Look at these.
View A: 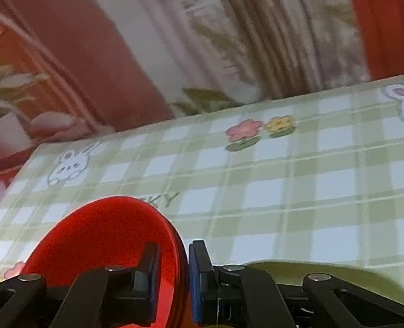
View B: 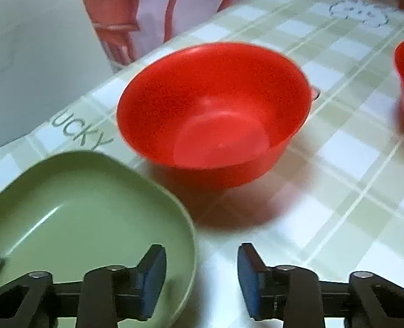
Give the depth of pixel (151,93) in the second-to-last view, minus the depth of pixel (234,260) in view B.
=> 37.0 cm.
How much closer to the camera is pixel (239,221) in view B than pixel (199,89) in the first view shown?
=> 33.6 cm.
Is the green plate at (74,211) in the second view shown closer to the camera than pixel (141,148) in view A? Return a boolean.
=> True
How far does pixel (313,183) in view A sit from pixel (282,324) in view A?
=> 27.9 cm.
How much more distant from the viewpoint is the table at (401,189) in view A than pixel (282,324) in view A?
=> 21.8 cm.
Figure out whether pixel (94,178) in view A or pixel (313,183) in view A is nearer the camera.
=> Pixel (313,183) in view A.
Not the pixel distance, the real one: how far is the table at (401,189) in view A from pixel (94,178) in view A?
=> 36.4 cm.
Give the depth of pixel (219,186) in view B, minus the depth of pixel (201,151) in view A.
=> -23.5 cm.
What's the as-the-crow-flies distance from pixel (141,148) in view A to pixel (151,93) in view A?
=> 9.8 cm.
